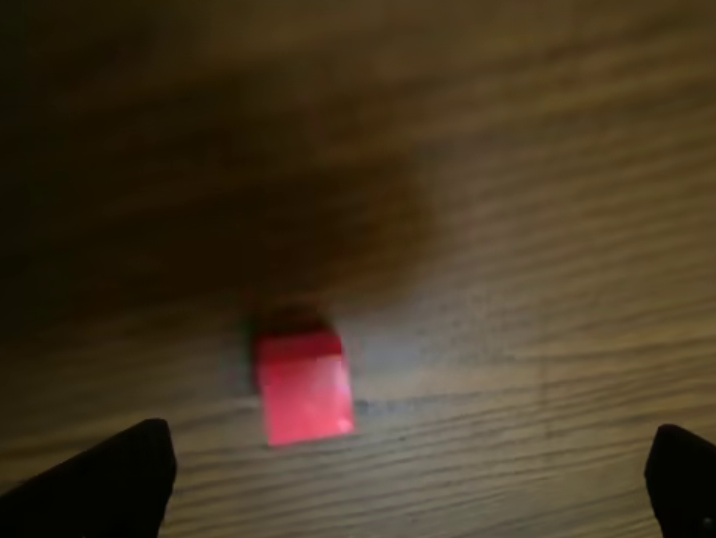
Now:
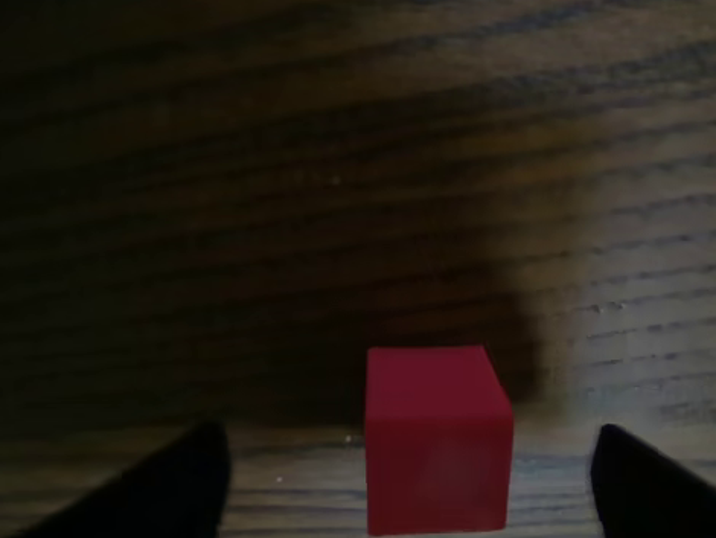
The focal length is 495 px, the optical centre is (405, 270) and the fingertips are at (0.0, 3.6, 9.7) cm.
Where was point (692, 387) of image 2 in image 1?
[473, 342]
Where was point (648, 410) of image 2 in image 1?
[449, 361]
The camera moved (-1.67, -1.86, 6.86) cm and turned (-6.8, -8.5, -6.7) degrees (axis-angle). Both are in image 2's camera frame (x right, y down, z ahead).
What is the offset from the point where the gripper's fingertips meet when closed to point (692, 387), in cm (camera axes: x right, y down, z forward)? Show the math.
In image 1: (473, 342)
Lens distortion: small
With the camera's turn undone = (473, 342) rotated by (6.8, 8.5, 6.7) degrees = (543, 296)
Disparity in x = 543 - 692 = -149 px
Pixels from centre = 543 - 405 = 138 px
Depth = (focal length * move right - pixels from centre * move ahead) / disparity = (495 * (-1.67) - 138 * 6.86) / (-149) = (-826.65 - 946.68) / (-149) = -1773.33 / (-149) = 11.9 cm
Right of the camera = (x - centre x) * depth / focal length = (692 - 405) * 11.9 / 495 = 6.9 cm
Down from the camera = (y - centre y) * depth / focal length = (387 - 270) * 11.9 / 495 = 2.8 cm
From the fingertips = (right, down, depth) - fingertips = (6.9, 2.8, 11.9) - (0.0, 3.6, 9.7) = (6.9, -0.8, 2.2) cm
Between the fingers? no
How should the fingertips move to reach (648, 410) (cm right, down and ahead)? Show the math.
In image 1: (449, 361)
Lens distortion: small
With the camera's turn undone = (449, 361) rotated by (6.8, 8.5, 6.7) degrees = (516, 312)
Disparity in x = 516 - 648 = -132 px
Pixels from centre = 516 - 405 = 111 px
Depth = (focal length * move right - pixels from centre * move ahead) / disparity = (495 * (-1.67) - 111 * 6.86) / (-132) = (-826.65 - 761.46) / (-132) = -1588.11 / (-132) = 12.0 cm
Right of the camera = (x - centre x) * depth / focal length = (648 - 405) * 12.0 / 495 = 5.9 cm
Down from the camera = (y - centre y) * depth / focal length = (410 - 270) * 12.0 / 495 = 3.4 cm
From the fingertips = (right, down, depth) - fingertips = (5.9, 3.4, 12.0) - (0.0, 3.6, 9.7) = (5.9, -0.2, 2.3) cm
Between the fingers? no
